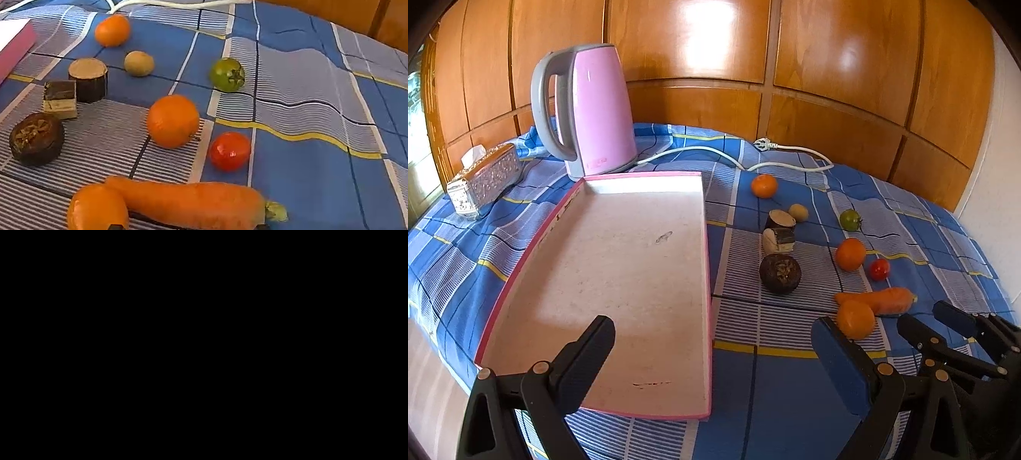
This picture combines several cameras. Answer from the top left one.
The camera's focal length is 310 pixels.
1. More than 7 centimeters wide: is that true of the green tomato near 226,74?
no
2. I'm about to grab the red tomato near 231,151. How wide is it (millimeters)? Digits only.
29
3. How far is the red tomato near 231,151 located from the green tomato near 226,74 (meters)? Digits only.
0.097
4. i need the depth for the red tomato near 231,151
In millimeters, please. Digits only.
207
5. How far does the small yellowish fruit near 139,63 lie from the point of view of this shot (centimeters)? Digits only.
28.3
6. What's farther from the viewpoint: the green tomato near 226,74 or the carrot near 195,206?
green tomato
